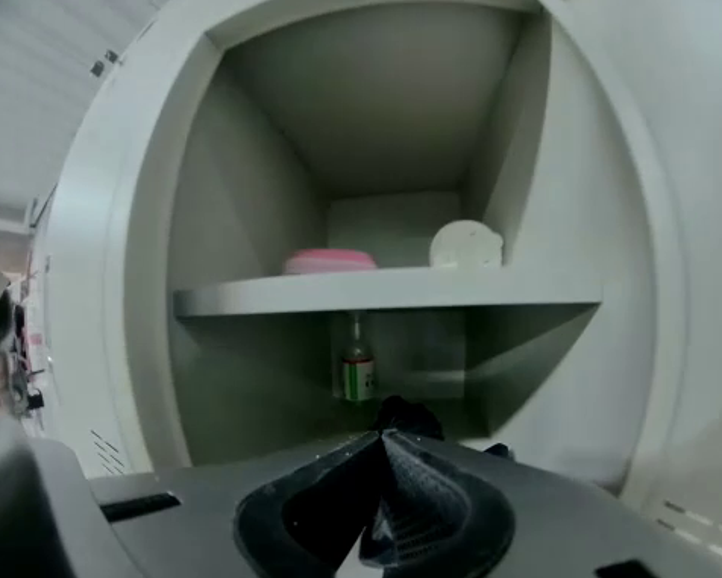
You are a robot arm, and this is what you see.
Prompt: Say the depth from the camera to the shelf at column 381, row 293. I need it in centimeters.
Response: 12.3 cm

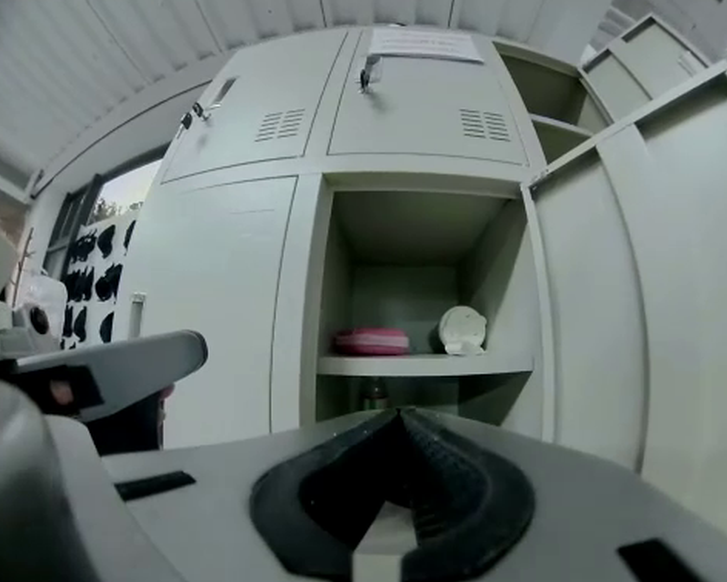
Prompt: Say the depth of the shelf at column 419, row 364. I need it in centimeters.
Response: 25.2 cm

